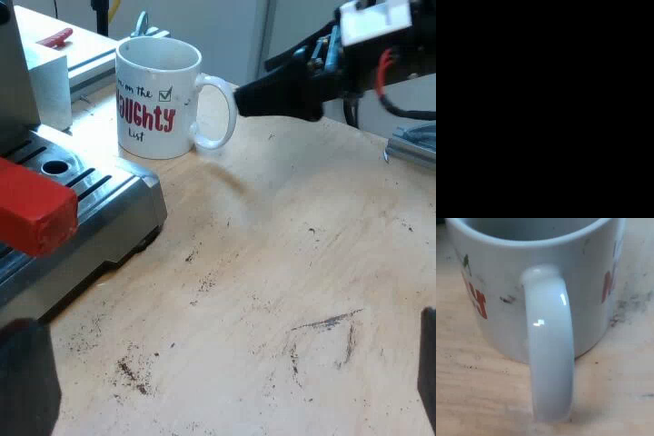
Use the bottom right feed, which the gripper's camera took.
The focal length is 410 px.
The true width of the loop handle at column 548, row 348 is 2 centimeters.
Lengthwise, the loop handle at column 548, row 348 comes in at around 7 centimeters.
